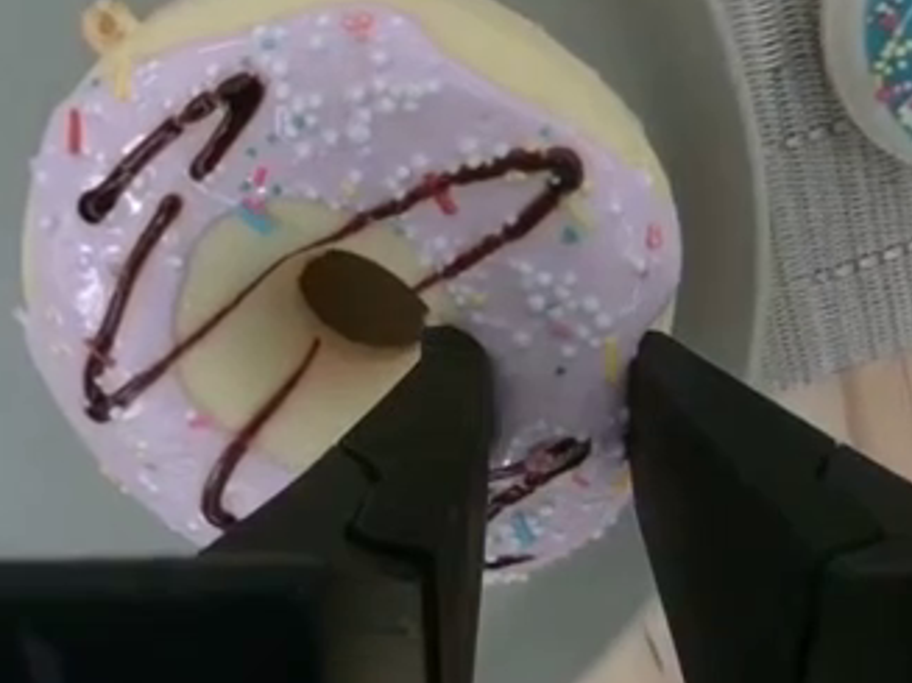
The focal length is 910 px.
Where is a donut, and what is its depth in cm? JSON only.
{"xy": [333, 110], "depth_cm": 9.2}
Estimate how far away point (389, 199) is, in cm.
9.4
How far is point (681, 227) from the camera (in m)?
0.126
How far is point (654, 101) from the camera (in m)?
0.121
